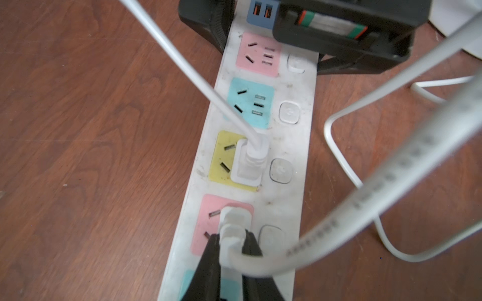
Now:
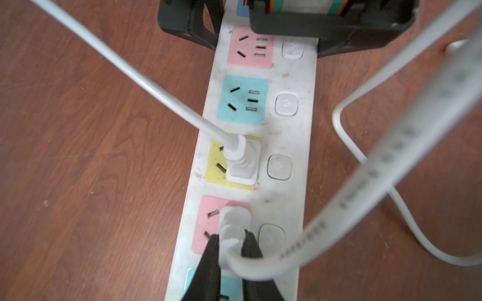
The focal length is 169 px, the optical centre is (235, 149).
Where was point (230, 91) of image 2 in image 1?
[237, 93]
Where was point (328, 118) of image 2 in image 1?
[318, 130]
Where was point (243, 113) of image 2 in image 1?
[249, 116]
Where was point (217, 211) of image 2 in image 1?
[218, 211]
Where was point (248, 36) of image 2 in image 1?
[256, 43]
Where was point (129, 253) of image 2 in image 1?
[108, 255]
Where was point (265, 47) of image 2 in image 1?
[272, 57]
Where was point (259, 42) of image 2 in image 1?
[267, 51]
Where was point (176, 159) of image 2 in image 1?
[170, 155]
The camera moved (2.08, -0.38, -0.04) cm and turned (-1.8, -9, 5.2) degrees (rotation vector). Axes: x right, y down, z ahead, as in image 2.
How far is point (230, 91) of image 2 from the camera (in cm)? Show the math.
Same point in image 1: (237, 93)
Lens distortion: small
With the camera's turn undone = (237, 93) rotated by (1.8, 9, -5.2) degrees = (258, 85)
Disparity in x = 258 - 230 = 28 px
Pixels from centre = 258 - 235 = 23 px
Depth = (focal length * move right - pixels from centre * move ahead) / disparity = (169 * 2.08 - 23 * (-0.04)) / 28 = (351.52 - (-0.92)) / 28 = 352.44 / 28 = 12.6 cm
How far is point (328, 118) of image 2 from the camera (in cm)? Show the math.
Same point in image 1: (318, 130)
Lens distortion: small
With the camera's turn undone = (318, 130) rotated by (1.8, 9, -5.2) degrees = (352, 113)
Disparity in x = 352 - 328 = 24 px
Pixels from centre = 352 - 235 = 117 px
Depth = (focal length * move right - pixels from centre * move ahead) / disparity = (169 * 2.08 - 117 * (-0.04)) / 24 = (351.52 - (-4.68)) / 24 = 356.2 / 24 = 14.8 cm
